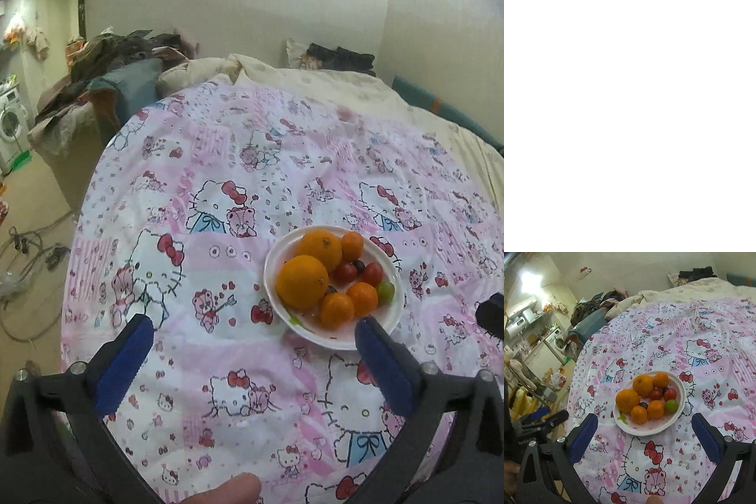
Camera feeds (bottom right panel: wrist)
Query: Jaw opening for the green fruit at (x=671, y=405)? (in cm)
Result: 3.3
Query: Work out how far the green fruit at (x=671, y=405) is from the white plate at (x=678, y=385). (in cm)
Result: 6.6
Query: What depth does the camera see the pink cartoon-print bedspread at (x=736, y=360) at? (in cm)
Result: 26.4
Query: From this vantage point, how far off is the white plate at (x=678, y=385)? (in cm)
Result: 30.1
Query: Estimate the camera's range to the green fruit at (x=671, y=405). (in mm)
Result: 259
